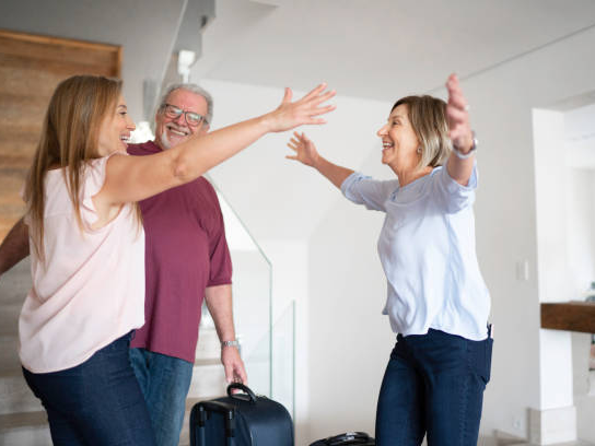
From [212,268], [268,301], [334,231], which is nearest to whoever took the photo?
[212,268]

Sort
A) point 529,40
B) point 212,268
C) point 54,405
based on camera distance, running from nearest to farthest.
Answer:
point 54,405 < point 212,268 < point 529,40

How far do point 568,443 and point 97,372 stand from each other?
3.53 m

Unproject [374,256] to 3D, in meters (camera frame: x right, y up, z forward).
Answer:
(0.68, -0.29, 5.43)

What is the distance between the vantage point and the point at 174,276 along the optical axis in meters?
1.71

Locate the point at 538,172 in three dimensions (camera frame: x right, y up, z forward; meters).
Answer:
(1.52, 0.32, 3.85)

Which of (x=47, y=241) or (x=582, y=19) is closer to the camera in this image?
(x=47, y=241)

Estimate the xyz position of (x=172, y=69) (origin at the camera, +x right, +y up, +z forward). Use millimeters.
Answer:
(-833, 1022, 4099)

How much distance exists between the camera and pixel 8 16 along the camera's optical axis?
5418 mm

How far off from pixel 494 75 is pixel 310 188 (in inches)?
74.5

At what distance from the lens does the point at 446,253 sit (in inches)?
60.9

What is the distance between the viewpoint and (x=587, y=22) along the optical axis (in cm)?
337

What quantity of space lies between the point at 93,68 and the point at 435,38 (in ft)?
11.4

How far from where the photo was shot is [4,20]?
5403mm

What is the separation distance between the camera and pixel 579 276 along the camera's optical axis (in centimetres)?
835

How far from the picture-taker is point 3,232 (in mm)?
5258

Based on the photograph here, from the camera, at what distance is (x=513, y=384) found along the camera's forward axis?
13.0ft

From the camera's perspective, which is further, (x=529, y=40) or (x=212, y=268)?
(x=529, y=40)

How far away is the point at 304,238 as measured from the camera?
19.2ft

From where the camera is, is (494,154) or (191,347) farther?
(494,154)

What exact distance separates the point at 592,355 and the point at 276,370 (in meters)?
2.41

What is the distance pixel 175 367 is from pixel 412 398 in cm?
64

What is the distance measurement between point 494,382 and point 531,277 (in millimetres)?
774
